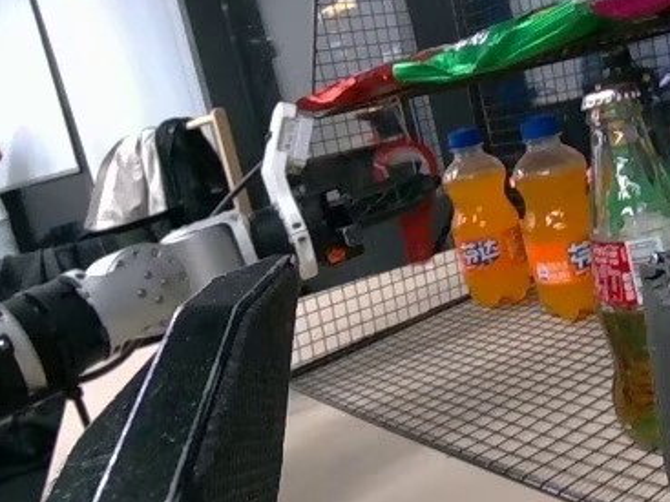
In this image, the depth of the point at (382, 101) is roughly 487 millimeters.
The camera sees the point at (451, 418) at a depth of 458 millimeters.
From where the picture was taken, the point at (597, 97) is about 339 millimeters away.
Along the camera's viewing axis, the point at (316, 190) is 468 millimeters out.
